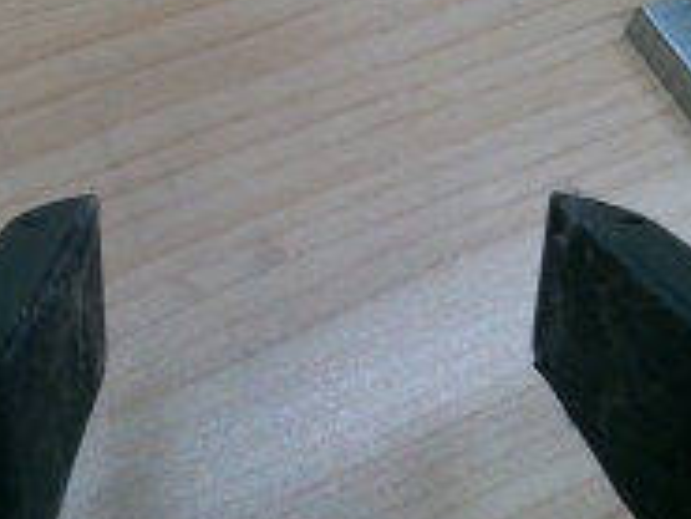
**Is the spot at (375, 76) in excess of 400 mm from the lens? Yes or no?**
No

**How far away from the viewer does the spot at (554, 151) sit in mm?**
164

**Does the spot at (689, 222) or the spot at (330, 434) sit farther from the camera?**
spot at (689, 222)

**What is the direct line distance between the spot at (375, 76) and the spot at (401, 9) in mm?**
20

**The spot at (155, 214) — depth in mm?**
146

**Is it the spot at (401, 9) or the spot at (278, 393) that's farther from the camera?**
spot at (401, 9)

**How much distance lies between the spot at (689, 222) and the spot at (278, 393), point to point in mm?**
84

